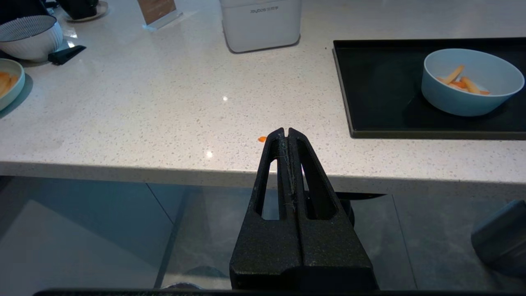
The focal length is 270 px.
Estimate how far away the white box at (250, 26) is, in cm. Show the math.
Real size ~ 14.3 cm
Edges: (223, 26), (299, 26)
Size in pixels = 299 - 223 = 76 px
Depth = focal length * real size / size in pixels = 270 * 14.3 / 76 = 50.8 cm
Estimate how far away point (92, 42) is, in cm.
57.8
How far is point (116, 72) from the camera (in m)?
0.50
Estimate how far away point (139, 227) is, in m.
0.78
